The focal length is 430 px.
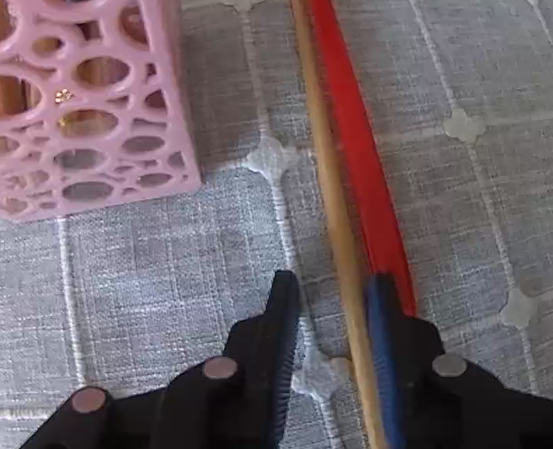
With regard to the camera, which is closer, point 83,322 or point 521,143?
point 83,322

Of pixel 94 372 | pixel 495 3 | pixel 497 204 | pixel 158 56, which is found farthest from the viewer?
pixel 495 3

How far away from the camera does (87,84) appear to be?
0.07 m

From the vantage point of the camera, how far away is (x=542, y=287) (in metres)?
0.14

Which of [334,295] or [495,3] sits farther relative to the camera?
[495,3]

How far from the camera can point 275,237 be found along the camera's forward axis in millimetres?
134

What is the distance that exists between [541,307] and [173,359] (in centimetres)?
12.7

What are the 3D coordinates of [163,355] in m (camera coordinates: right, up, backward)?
(-0.035, -0.040, -0.124)

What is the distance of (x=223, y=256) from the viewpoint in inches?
5.21

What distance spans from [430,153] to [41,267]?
0.14m

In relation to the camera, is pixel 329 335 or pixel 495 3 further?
pixel 495 3

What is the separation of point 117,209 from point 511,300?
136mm

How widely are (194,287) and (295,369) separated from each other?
0.04 meters

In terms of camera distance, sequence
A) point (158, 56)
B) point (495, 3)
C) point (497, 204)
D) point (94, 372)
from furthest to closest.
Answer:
point (495, 3), point (497, 204), point (94, 372), point (158, 56)

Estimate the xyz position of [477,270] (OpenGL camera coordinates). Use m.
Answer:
(0.068, -0.017, -0.135)

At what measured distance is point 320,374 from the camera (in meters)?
0.12

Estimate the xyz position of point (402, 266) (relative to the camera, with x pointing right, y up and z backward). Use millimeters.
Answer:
(39, -14, -130)

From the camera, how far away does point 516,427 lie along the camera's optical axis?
61mm

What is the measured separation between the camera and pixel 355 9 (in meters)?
0.16

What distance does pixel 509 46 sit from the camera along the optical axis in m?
0.16

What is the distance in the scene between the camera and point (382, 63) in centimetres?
15.2

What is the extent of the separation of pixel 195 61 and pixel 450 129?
0.319 ft

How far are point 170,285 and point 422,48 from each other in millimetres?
130
